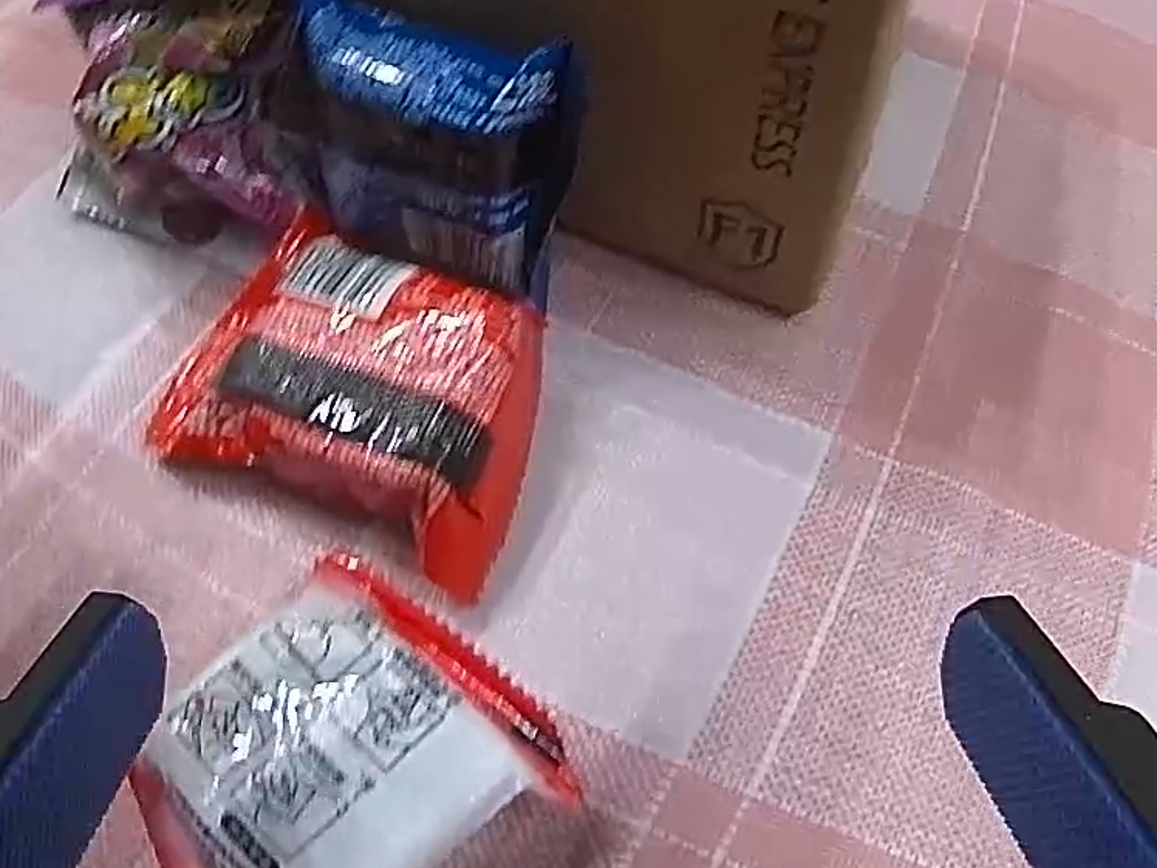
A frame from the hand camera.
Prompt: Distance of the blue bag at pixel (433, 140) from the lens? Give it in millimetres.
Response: about 191 mm

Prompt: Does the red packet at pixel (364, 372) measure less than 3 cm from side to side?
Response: no

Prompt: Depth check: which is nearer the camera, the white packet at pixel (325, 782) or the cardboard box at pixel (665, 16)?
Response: the white packet

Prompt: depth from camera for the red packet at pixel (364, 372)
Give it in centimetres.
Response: about 18.9 cm

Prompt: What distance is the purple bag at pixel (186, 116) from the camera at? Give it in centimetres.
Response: about 21.1 cm

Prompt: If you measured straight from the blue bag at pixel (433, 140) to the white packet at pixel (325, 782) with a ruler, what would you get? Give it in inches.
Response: about 4.9 in

